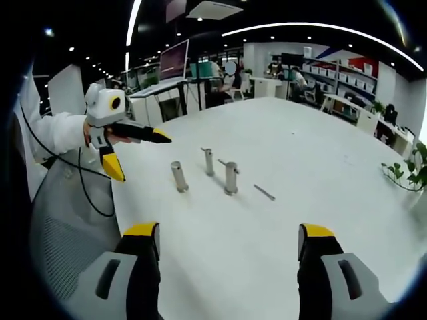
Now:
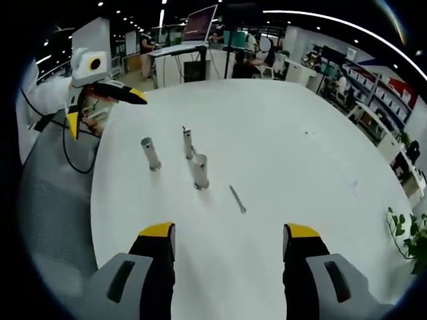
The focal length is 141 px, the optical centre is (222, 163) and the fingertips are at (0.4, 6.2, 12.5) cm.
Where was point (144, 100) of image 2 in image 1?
[167, 138]
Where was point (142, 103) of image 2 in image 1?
[166, 141]
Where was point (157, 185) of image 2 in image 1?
[190, 202]
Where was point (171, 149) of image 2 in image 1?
[191, 171]
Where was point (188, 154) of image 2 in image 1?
[209, 171]
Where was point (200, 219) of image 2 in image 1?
[242, 216]
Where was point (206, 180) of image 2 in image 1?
[235, 186]
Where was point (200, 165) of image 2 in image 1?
[233, 170]
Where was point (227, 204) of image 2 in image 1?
[258, 199]
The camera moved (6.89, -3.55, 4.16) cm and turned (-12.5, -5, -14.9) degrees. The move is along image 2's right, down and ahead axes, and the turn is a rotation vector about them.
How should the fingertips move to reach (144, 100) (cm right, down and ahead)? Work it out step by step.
Same point in image 1: (167, 138)
Lens distortion: too large to triangulate
Estimated depth ≈ 22.5 cm
Right of the camera ≈ -15.2 cm
Down from the camera ≈ -12.2 cm
From the fingertips = (right, down, depth) - fingertips = (-15.2, -12.2, 22.5) - (0.4, 6.2, 12.5) = (-15.6, -18.4, 10.0) cm
Between the fingers? no
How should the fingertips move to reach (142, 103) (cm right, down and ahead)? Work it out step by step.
Same point in image 1: (166, 141)
Lens distortion: too large to triangulate
Estimated depth ≈ 22.6 cm
Right of the camera ≈ -15.7 cm
Down from the camera ≈ -11.7 cm
From the fingertips = (right, down, depth) - fingertips = (-15.7, -11.7, 22.6) - (0.4, 6.2, 12.5) = (-16.1, -17.9, 10.1) cm
Between the fingers? no
